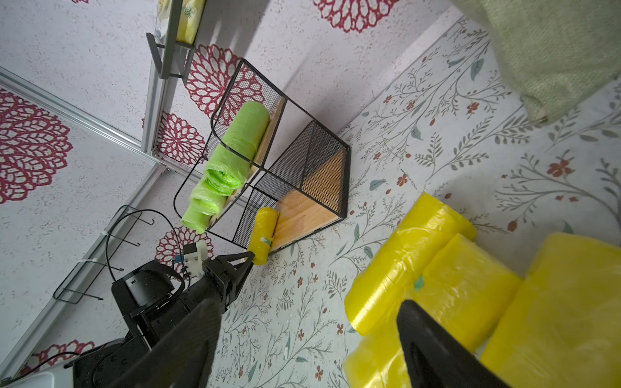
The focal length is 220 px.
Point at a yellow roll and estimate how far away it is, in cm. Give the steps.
Pixel: (432, 222)
Endpoints: (345, 309), (453, 210)
Size in the image = sqrt((453 - 345)^2 + (309 - 210)^2) = 147 px
Actual size: about 13.3 cm
Depth = focal length * actual size / size in the image = 220 * 13.3 / 147 = 19.9 cm
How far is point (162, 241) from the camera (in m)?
0.70
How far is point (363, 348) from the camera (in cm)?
17.8
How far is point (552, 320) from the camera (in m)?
0.11
